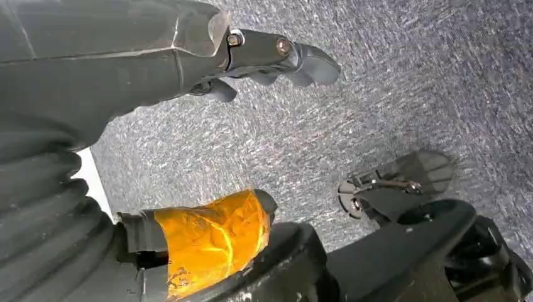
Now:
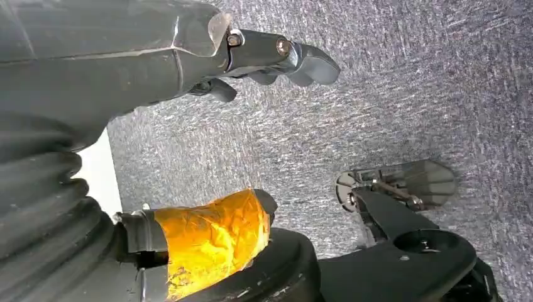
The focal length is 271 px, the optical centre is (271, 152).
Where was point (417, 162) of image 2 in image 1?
[409, 155]
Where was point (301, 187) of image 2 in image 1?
[305, 205]
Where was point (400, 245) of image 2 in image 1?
[404, 222]
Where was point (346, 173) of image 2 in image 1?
[345, 181]
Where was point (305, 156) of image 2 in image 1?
[302, 174]
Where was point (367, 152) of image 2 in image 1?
[360, 156]
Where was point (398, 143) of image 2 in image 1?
[387, 140]
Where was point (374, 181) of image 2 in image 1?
[373, 181]
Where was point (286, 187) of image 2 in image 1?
[290, 209]
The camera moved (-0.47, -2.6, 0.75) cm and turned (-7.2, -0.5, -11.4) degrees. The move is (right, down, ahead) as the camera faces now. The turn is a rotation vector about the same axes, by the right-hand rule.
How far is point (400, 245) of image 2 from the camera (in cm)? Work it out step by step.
In image 1: (404, 222)
Lens distortion: small
With the camera's turn undone = (404, 222) rotated by (7.2, 0.5, 11.4) degrees = (390, 211)
Disparity in y = 211 - 245 = -34 px
Pixels from centre = 211 - 152 = 59 px
Depth = (focal length · move down - pixels from centre · move ahead) / disparity = (271 · (-2.6) - 59 · 0.75) / (-34) = (-704.6 - 44.25) / (-34) = -748.85 / (-34) = 22.0 cm
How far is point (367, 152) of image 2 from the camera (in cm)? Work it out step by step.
In image 1: (360, 156)
Lens distortion: small
With the camera's turn undone = (360, 156) rotated by (7.2, 0.5, 11.4) degrees = (364, 140)
Disparity in y = 140 - 152 = -12 px
Pixels from centre = 140 - 152 = -12 px
Depth = (focal length · move down - pixels from centre · move ahead) / disparity = (271 · (-2.6) - (-12) · 0.75) / (-12) = (-704.6 - (-9)) / (-12) = -695.6 / (-12) = 58.0 cm
